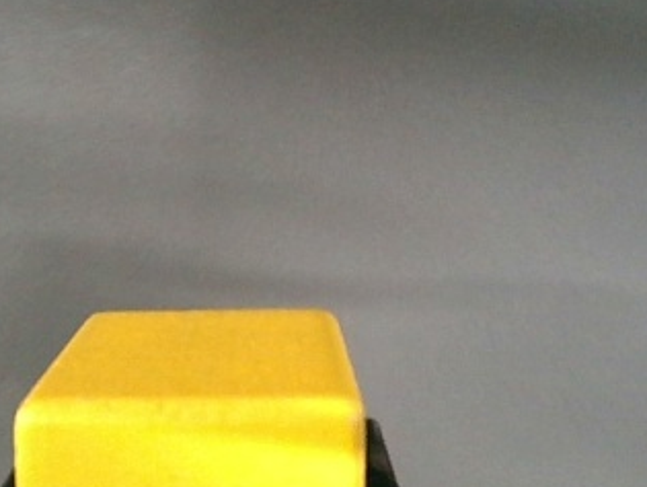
Input: I'd like to know the distance between the block at <189, 444> and pixel <198, 101>. Answer unknown if you can't see it.
Output: About 20.3 centimeters apart.
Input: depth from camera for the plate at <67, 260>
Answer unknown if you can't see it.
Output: unknown
